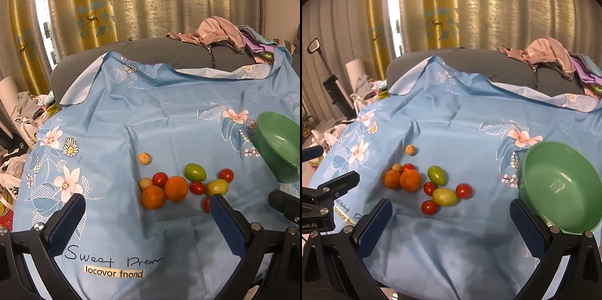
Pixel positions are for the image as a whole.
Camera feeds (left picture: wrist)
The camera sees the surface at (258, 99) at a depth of 48.8 cm.
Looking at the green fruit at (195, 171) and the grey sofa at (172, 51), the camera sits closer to the green fruit.
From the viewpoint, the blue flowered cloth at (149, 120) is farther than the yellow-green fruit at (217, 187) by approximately 14.7 cm.
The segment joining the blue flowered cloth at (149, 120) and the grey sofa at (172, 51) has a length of 40.6 cm.
